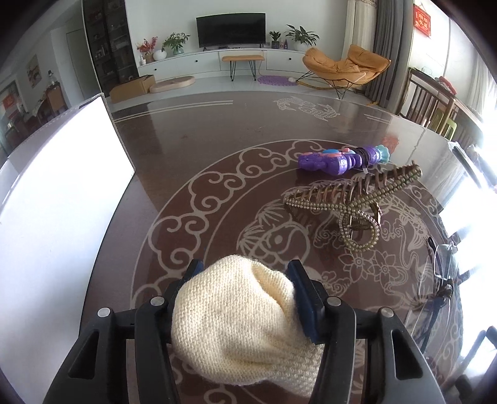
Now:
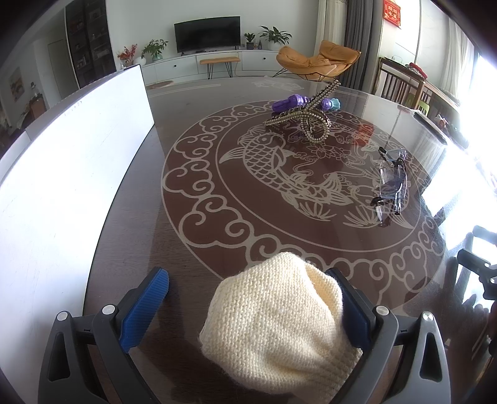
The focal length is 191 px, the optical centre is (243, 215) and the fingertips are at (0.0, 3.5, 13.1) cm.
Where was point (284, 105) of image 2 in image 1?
[318, 170]
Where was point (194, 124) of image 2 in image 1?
[183, 187]
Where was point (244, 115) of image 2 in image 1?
[255, 175]
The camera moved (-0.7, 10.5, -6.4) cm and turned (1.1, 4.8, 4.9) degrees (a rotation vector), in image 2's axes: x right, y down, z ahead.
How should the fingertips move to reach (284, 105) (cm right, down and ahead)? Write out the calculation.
Same point in image 1: (318, 170)
Lens distortion: too large to triangulate
Estimated depth ≈ 22.0 cm
Right of the camera ≈ 5.4 cm
Down from the camera ≈ -14.6 cm
From the fingertips = (right, down, depth) - fingertips = (5.4, -14.6, 22.0) - (0.0, 3.5, 13.1) = (5.4, -18.1, 8.9) cm
Between the fingers? no
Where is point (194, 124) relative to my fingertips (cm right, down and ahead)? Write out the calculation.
Same point in image 1: (183, 187)
Lens distortion: too large to triangulate
Estimated depth ≈ 23.0 cm
Right of the camera ≈ -6.6 cm
Down from the camera ≈ -12.1 cm
From the fingertips = (right, down, depth) - fingertips = (-6.6, -12.1, 23.0) - (0.0, 3.5, 13.1) = (-6.6, -15.6, 9.9) cm
Between the fingers? no
